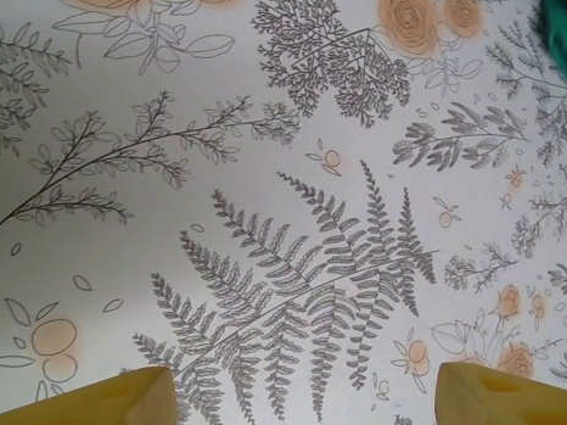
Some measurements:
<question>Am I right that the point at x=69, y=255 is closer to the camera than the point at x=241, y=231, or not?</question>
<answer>yes</answer>
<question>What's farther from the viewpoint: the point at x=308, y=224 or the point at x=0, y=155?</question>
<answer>the point at x=308, y=224</answer>
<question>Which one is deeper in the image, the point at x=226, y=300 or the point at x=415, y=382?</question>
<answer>the point at x=415, y=382</answer>
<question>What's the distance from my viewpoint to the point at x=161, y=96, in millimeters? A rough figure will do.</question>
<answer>about 172 mm</answer>
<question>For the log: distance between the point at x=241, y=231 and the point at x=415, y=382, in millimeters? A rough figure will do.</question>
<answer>about 113 mm</answer>
